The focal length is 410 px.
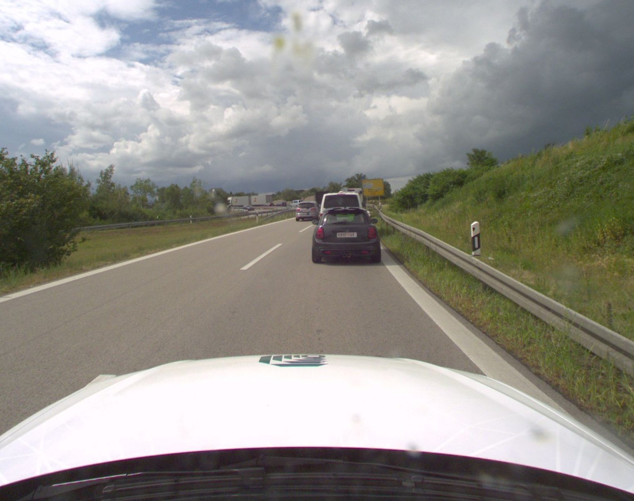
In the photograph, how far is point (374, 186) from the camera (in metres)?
78.5

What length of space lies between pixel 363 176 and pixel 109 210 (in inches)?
1801

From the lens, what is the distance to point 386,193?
7830 centimetres

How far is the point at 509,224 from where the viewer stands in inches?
675

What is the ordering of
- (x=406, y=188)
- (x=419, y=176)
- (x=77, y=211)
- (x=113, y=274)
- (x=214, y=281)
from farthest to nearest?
(x=419, y=176) → (x=406, y=188) → (x=77, y=211) → (x=113, y=274) → (x=214, y=281)

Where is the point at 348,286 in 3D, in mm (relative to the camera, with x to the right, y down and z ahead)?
(539, 629, 7626)

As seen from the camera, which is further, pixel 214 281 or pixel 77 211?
pixel 77 211

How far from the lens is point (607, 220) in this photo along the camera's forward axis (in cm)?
1175

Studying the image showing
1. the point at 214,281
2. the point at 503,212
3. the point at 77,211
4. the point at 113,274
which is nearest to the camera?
the point at 214,281

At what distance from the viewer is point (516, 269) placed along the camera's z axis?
29.4 feet

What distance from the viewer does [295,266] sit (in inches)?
390

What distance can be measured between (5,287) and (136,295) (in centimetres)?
305

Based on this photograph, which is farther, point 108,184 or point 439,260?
point 108,184

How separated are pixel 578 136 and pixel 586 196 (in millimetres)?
16361

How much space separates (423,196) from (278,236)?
38945 millimetres

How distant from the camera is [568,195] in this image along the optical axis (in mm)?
16352

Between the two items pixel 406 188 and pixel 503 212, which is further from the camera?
pixel 406 188

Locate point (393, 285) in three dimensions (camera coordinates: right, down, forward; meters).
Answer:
(1.36, 0.60, 7.69)

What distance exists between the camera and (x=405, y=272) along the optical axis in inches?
353

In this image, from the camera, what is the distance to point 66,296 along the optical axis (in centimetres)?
690

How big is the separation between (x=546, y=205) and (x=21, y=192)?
20450mm

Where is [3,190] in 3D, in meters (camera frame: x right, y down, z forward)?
(-10.77, -1.98, 12.99)

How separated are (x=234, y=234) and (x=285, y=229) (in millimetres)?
4171
